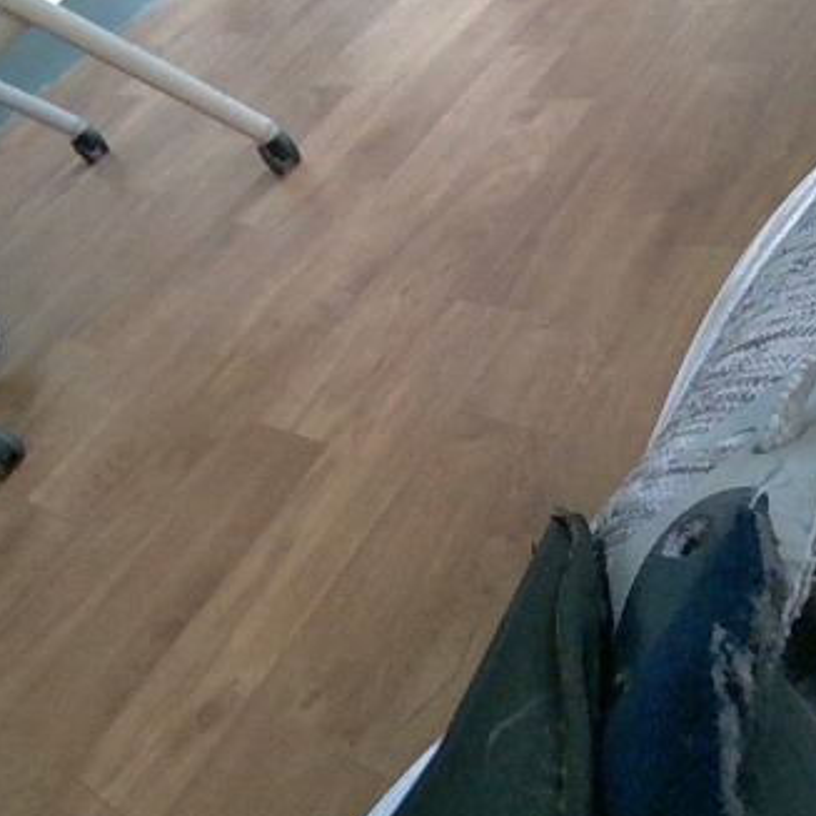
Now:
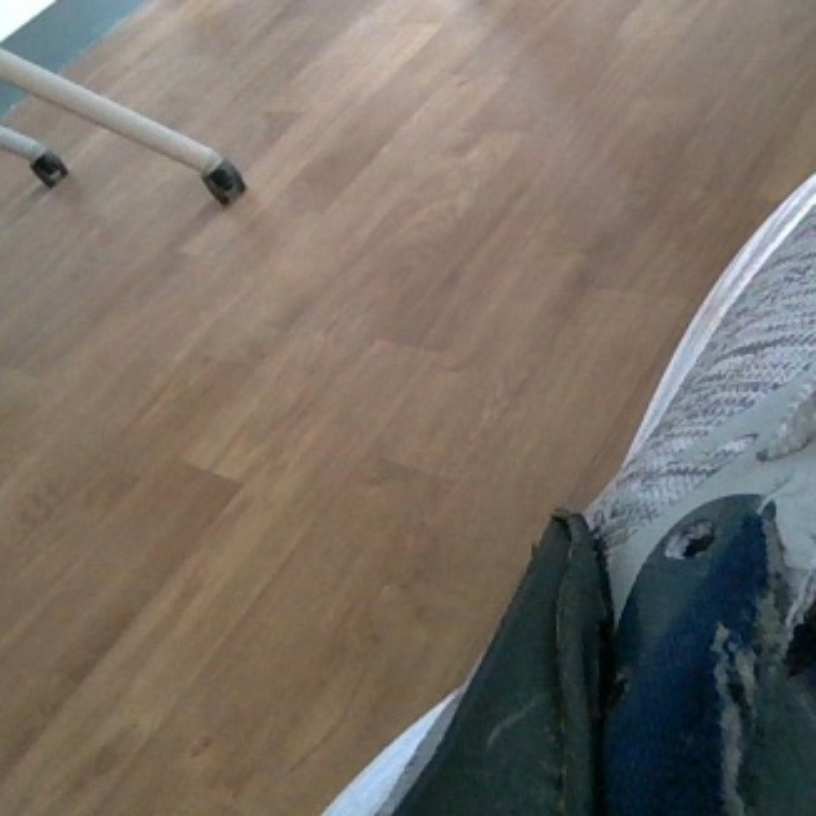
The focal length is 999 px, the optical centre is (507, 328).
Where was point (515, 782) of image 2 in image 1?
on the gripper
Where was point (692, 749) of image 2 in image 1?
on the gripper
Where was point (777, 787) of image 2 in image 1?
on the gripper
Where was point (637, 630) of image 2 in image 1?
on the gripper
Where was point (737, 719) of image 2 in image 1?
on the gripper
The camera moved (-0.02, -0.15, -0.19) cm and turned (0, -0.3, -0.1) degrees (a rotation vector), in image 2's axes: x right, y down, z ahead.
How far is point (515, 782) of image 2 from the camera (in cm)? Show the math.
In image 1: it moves with the camera, so can't triangulate
Depth ≈ 6.3 cm
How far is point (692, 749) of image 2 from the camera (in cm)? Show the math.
In image 1: it moves with the camera, so can't triangulate
Depth ≈ 6.6 cm
